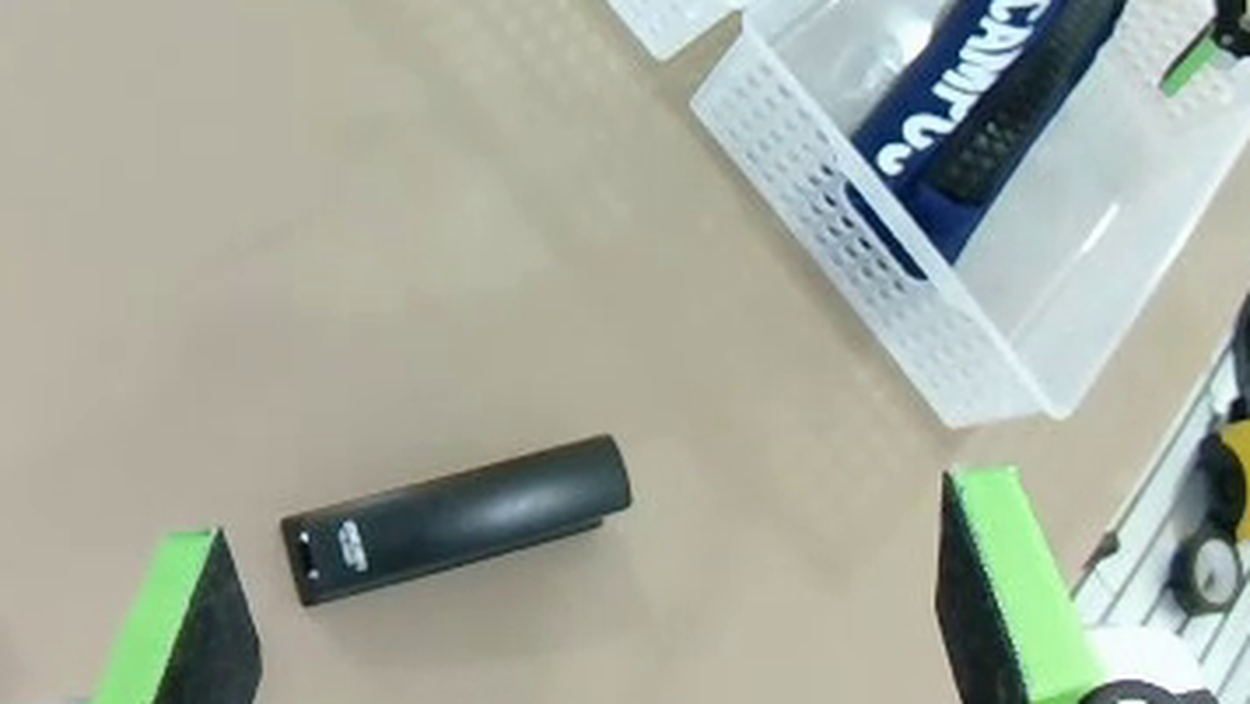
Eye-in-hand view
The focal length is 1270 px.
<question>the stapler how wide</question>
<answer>~0.031 m</answer>
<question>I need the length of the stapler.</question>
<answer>~0.119 m</answer>
